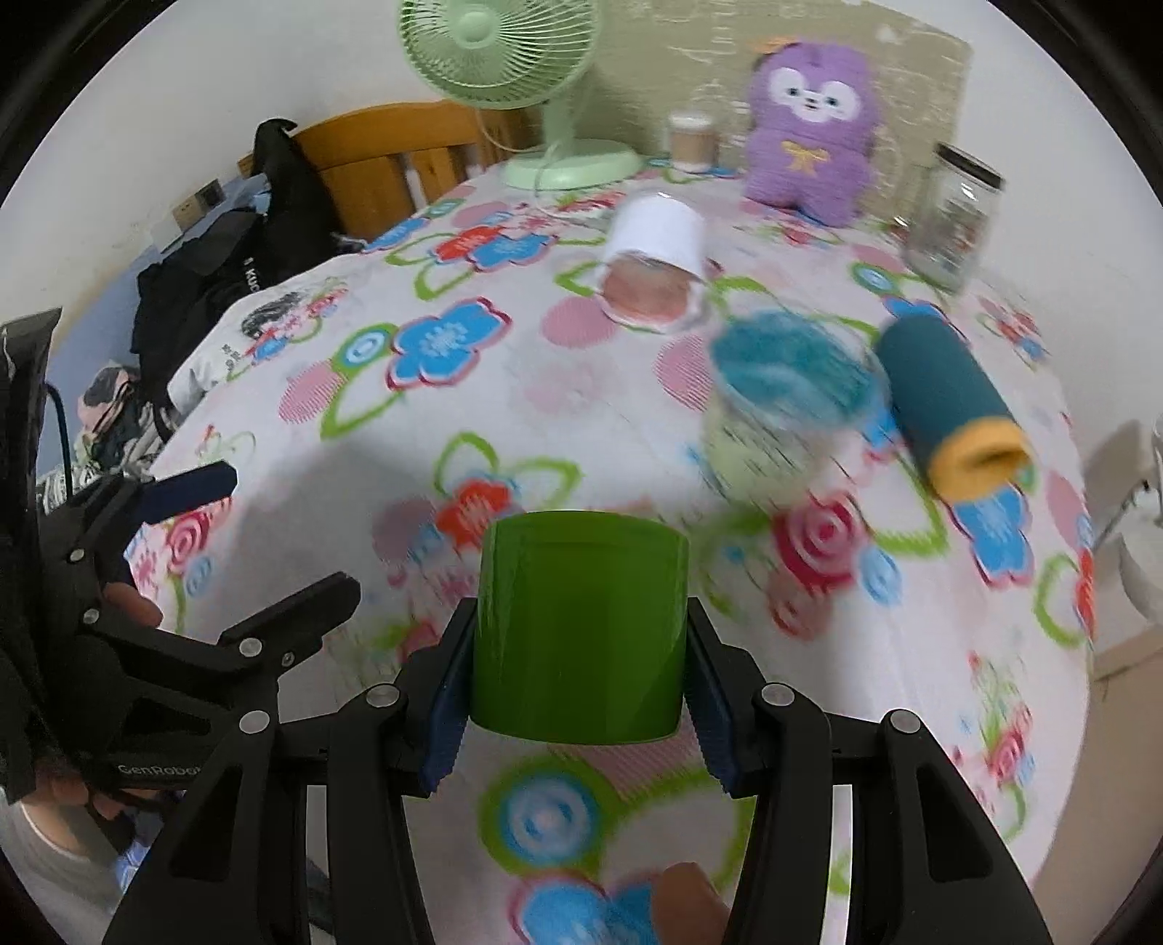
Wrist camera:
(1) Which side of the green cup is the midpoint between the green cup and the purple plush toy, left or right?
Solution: right
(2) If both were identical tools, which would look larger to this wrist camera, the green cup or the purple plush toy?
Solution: the green cup
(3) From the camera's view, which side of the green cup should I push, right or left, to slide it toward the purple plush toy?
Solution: left
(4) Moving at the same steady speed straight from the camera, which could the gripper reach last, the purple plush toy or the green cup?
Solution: the purple plush toy
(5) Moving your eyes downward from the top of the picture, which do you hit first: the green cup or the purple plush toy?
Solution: the purple plush toy
